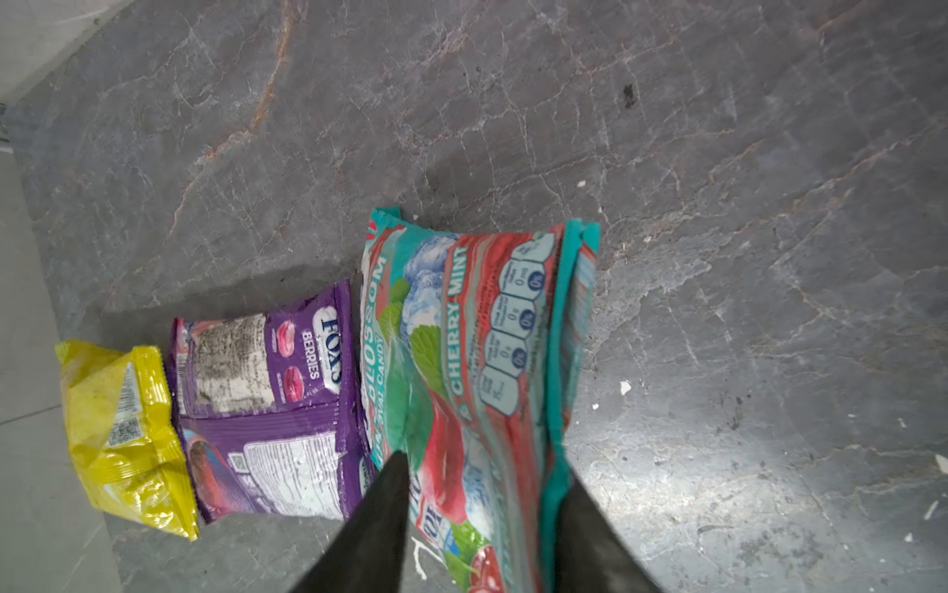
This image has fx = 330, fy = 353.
Question: If the photo were cut vertically halfway between the yellow packet at <122, 436> and the purple packet at <267, 406>, would the purple packet at <267, 406> be on the right or left piece?
Answer: right

Question: In a pixel editor, which arrow, right or left, would you hold to drag a marker placed on the yellow packet at <122, 436> over to the purple packet at <267, 406>?
Answer: right

